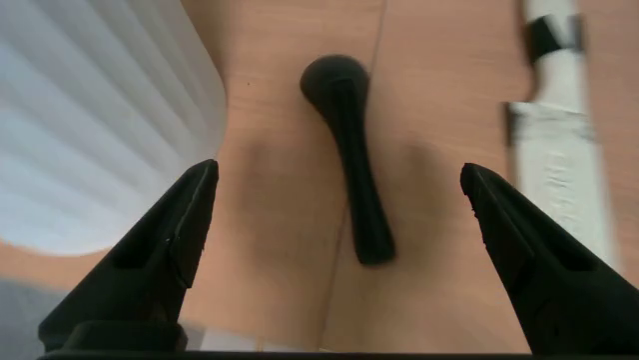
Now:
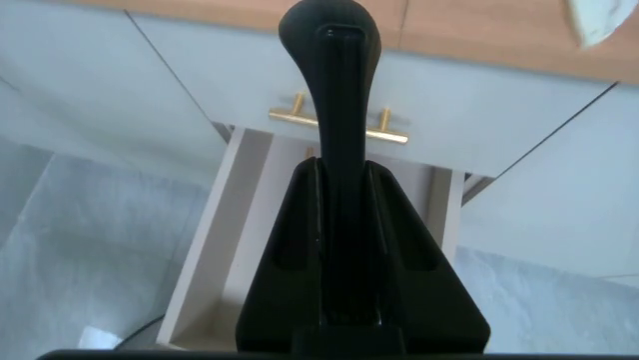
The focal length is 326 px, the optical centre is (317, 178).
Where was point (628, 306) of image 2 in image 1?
out of view
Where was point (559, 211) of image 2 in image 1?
out of view
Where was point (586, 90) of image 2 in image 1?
out of view
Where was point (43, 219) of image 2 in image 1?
out of view
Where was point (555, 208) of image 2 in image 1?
out of view
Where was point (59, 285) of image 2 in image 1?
out of view
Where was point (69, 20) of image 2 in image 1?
out of view
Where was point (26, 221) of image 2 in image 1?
out of view
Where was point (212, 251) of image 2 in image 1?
out of view
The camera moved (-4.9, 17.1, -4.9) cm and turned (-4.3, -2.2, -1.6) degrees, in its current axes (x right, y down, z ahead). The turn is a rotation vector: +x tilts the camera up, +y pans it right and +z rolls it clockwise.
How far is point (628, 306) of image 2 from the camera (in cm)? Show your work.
In image 1: out of view, so can't triangulate
Depth by eye ≈ 79.4 cm
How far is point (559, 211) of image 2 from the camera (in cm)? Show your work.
In image 1: out of view, so can't triangulate
Depth by eye ≈ 47.2 cm
